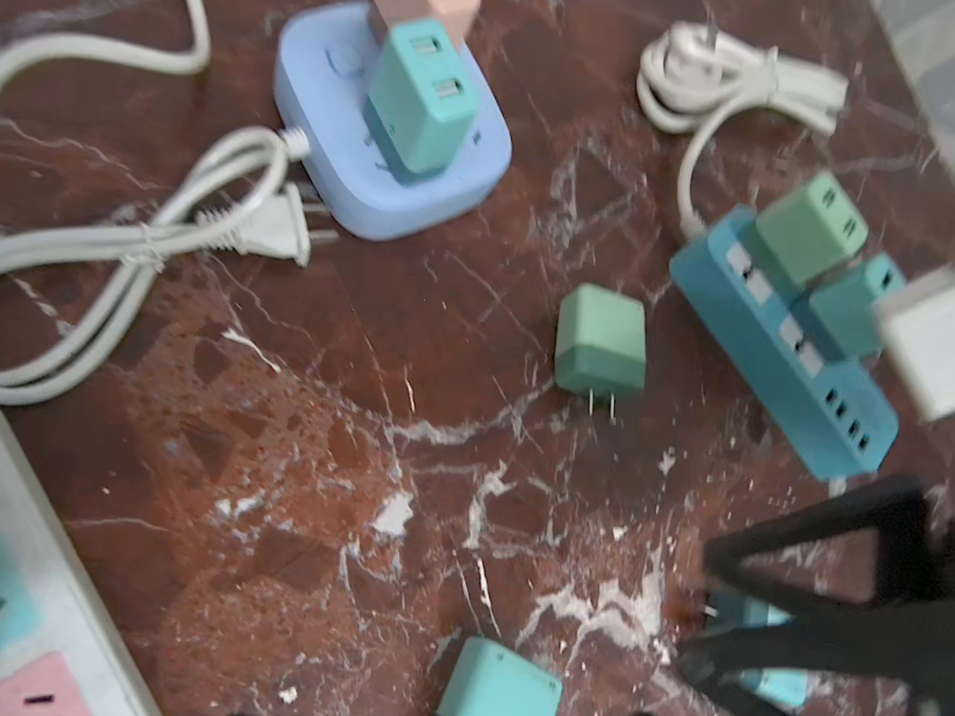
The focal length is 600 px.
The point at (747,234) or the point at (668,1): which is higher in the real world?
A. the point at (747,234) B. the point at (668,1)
A
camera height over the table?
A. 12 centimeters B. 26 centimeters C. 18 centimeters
B
